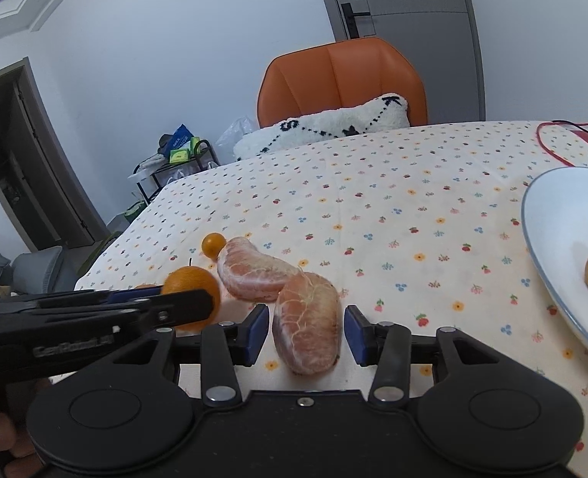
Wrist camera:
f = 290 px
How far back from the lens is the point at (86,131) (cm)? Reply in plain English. It's roughly 190.8 cm from the lens.
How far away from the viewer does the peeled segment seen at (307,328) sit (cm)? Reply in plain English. It's 12.7 cm away.
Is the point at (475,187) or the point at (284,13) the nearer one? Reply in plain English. I'd say the point at (475,187).
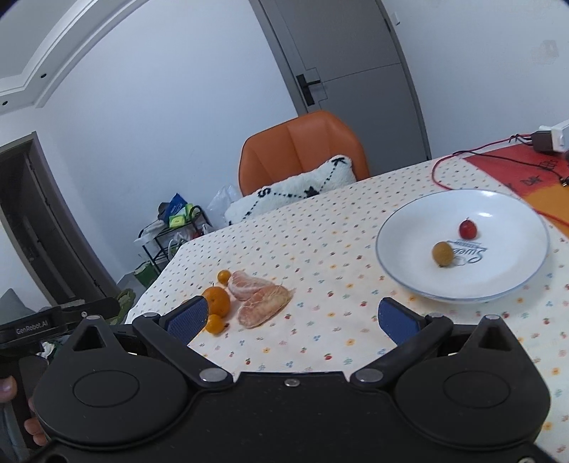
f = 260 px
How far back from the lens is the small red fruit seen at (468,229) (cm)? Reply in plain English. It's roughly 27.0 cm from the lens.
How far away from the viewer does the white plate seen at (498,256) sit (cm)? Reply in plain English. It's 23.1 cm away.
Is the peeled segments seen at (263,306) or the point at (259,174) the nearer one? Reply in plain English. I'd say the peeled segments seen at (263,306).
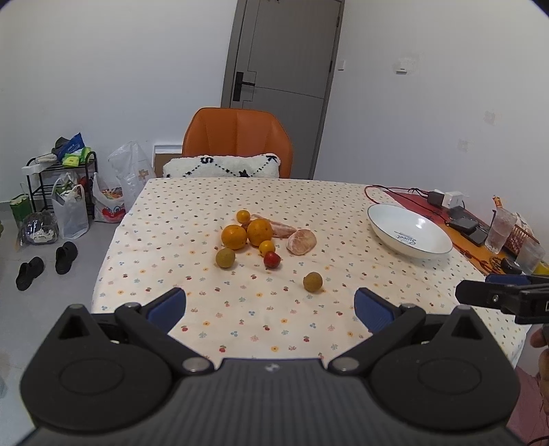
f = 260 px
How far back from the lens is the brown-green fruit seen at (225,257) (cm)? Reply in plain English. It's roughly 34.0 cm from the lens.
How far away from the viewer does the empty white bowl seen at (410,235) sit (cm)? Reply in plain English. It's 51.7 cm away.
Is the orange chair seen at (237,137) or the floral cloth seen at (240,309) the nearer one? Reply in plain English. I'd say the floral cloth.
